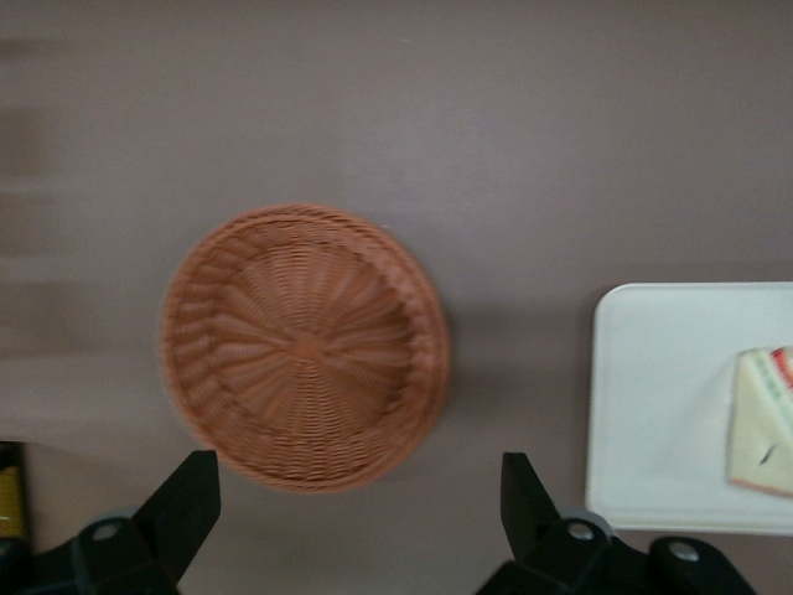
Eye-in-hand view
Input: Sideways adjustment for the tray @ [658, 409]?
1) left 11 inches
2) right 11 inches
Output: 2) right 11 inches
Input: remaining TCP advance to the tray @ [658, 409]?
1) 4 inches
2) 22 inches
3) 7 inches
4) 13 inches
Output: 4) 13 inches
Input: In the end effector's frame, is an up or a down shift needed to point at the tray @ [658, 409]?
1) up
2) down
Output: 2) down
